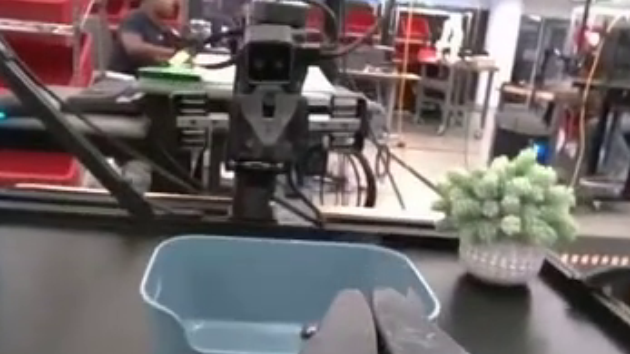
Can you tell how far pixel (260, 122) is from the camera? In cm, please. 56.1 centimetres
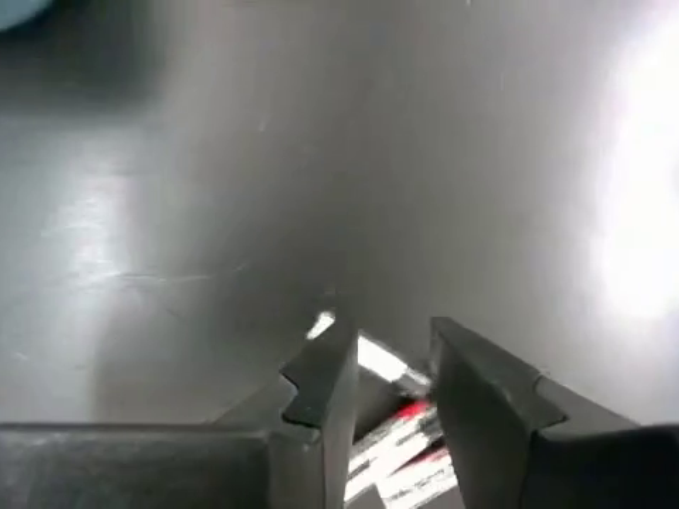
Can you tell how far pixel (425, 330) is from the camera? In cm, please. 16.0 centimetres
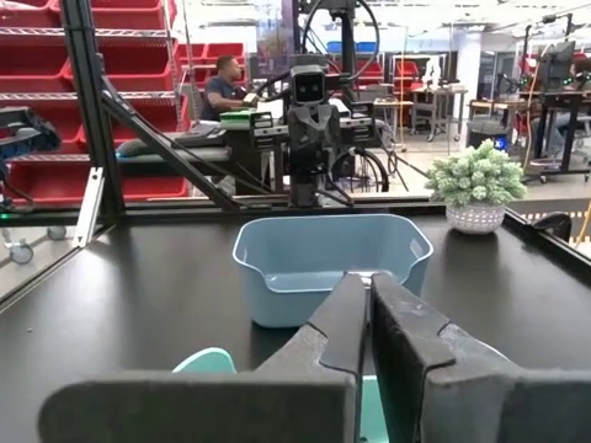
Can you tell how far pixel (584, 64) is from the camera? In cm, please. 376.5 centimetres
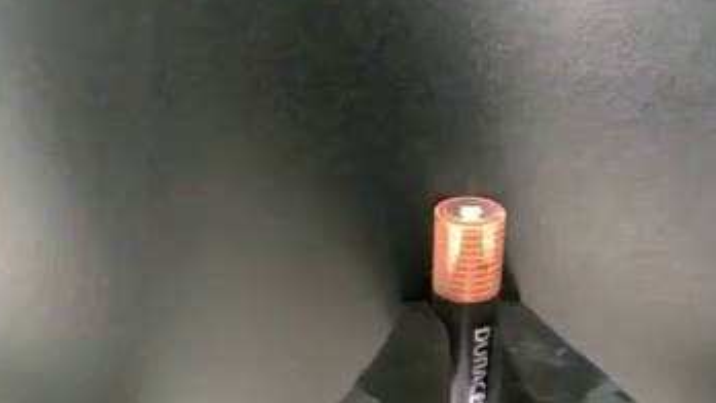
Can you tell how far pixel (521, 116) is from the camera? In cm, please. 9.5 centimetres
